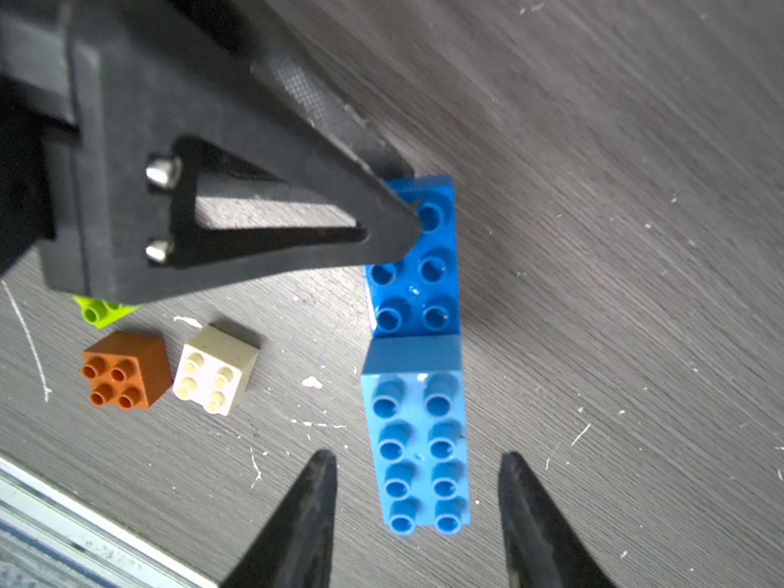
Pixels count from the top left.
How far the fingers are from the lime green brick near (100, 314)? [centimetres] 19.2
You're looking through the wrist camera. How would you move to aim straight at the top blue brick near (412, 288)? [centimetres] left: 1.3, up: 2.4
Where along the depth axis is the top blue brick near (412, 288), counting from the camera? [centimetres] 12.2
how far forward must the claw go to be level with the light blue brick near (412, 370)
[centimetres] 2.5
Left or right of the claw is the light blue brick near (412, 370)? left
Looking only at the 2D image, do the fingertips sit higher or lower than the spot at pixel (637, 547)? higher
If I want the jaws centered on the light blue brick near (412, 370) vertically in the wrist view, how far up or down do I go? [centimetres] up: 0.8
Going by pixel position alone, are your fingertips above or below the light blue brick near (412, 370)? below
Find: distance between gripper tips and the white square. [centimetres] 15.3
